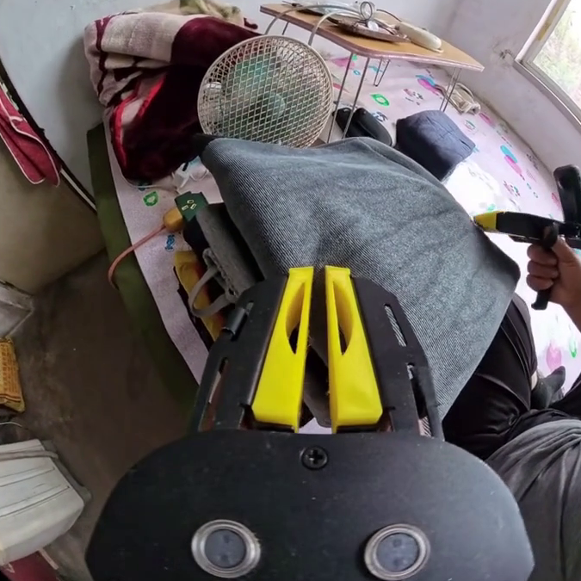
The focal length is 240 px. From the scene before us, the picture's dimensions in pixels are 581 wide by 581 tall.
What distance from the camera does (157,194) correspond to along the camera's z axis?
0.58 meters

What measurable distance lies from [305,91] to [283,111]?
5.8 cm

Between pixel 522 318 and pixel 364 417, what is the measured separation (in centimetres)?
57.2

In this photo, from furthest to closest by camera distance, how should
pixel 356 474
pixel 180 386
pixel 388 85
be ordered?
pixel 388 85
pixel 180 386
pixel 356 474

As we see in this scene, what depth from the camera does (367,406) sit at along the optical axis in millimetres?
65

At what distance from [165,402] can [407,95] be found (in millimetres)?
2008

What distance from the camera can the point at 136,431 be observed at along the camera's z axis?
3.168ft

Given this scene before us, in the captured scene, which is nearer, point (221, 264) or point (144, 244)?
point (221, 264)

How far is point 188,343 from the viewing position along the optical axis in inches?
18.41

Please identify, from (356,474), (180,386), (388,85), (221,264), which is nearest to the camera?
(356,474)

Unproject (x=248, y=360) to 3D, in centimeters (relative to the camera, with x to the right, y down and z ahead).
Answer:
(-1.4, 2.3, 7.9)

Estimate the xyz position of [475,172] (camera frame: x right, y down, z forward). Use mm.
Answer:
(838, -528, 809)

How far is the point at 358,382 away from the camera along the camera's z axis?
0.07 m

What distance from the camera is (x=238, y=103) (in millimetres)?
349

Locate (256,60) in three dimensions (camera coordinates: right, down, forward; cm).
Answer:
(-6.6, -38.4, 29.1)

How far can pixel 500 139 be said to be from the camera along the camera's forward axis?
0.97 metres

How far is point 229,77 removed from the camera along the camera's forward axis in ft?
1.01

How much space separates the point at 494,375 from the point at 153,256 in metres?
0.78

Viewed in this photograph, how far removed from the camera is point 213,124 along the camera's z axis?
369mm

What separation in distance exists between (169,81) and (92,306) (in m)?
1.20

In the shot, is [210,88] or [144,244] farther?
[144,244]

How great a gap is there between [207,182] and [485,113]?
1.94m
